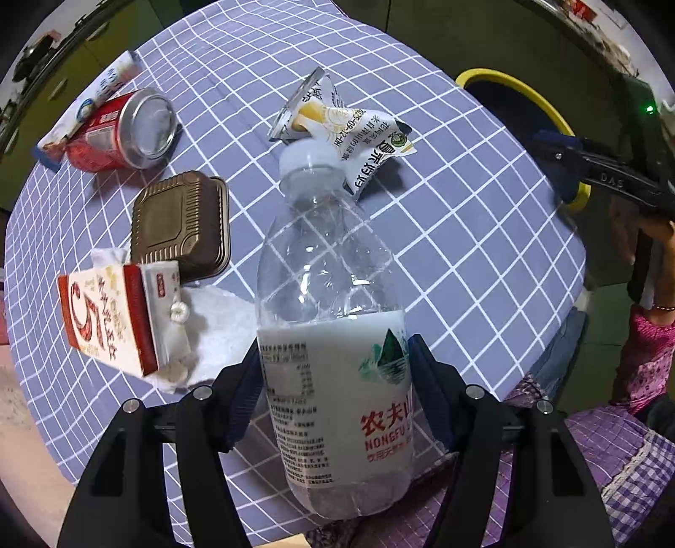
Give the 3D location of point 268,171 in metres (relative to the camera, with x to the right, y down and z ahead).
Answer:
(-0.043, -0.071, 0.158)

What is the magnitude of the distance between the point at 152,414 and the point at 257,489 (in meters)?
0.119

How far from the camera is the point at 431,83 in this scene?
0.554 feet

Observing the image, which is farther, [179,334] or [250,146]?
[250,146]

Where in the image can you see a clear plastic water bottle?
(333,320)

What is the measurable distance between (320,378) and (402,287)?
0.083 metres

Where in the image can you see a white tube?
[97,97]

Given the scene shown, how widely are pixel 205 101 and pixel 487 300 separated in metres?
0.273

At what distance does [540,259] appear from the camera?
0.148m

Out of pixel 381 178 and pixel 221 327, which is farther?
pixel 381 178

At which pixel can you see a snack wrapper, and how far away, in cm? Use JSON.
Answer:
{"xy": [359, 135], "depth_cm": 12.3}

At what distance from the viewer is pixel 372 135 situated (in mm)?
124

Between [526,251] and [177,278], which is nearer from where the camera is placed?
[177,278]

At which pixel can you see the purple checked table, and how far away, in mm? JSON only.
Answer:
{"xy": [464, 235], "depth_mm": 150}

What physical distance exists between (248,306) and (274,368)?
5.9 cm

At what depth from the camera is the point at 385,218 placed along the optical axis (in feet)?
0.499

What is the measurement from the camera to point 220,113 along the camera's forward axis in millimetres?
166

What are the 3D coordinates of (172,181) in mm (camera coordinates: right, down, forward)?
(-100, -61, 130)

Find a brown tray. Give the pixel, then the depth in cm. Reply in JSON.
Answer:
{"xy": [182, 223], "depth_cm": 12.7}

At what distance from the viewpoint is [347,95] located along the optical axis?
0.545ft

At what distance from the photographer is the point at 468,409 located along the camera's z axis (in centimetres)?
6.7

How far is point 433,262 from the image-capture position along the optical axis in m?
0.148

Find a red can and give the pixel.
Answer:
[126, 130]
